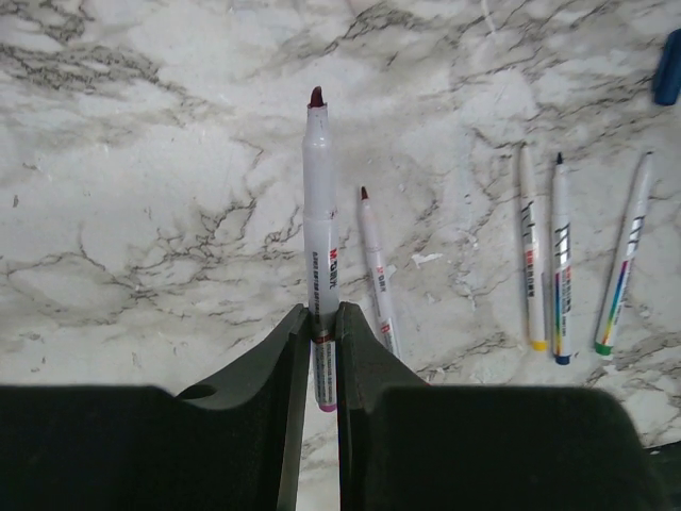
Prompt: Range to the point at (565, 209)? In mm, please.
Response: Around 243 mm.

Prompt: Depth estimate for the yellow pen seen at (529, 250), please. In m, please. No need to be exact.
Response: About 0.25 m from the camera.

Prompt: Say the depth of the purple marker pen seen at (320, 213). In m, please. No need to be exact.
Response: It's 0.11 m away.

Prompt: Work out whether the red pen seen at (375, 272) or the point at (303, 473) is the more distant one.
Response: The point at (303, 473) is the farther one.

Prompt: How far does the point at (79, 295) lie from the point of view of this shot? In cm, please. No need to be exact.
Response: The depth is 23 cm.

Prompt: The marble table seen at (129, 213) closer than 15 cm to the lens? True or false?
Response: false

